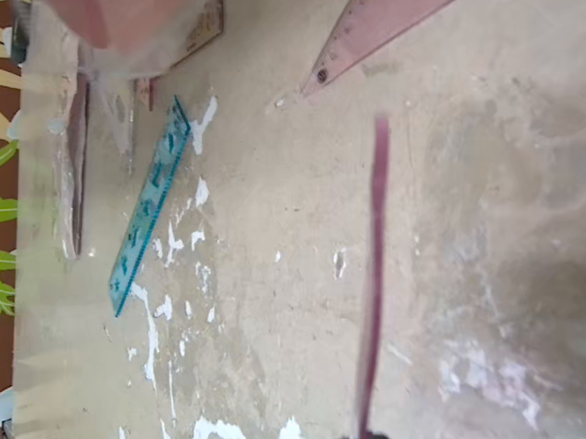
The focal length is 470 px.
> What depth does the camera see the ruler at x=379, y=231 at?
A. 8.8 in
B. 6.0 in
B. 6.0 in
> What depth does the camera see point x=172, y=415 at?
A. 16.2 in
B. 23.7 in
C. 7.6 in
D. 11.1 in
D. 11.1 in
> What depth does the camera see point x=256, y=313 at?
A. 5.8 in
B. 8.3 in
B. 8.3 in
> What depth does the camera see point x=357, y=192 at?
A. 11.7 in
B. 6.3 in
B. 6.3 in
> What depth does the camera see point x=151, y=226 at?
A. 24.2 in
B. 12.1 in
B. 12.1 in
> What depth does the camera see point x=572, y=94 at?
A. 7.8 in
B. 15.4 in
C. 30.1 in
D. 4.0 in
D. 4.0 in
